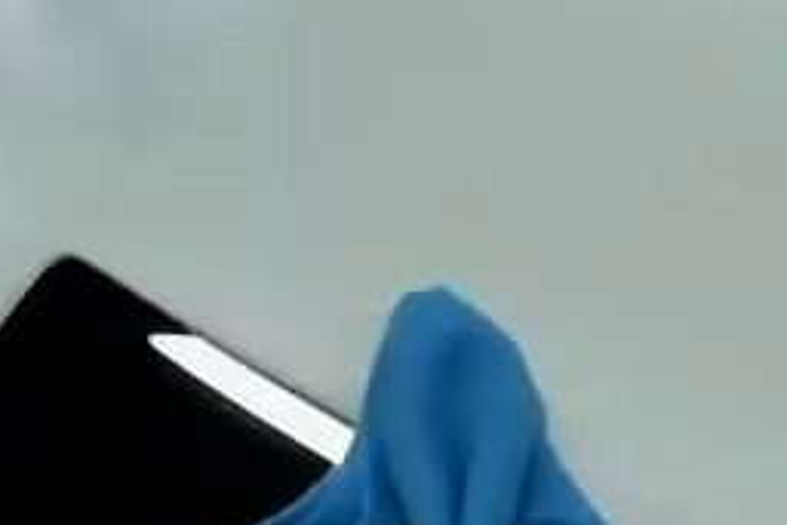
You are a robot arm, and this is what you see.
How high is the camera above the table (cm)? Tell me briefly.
The camera is at 14.2 cm.
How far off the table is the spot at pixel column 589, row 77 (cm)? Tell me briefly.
Its height is 0.0 cm.
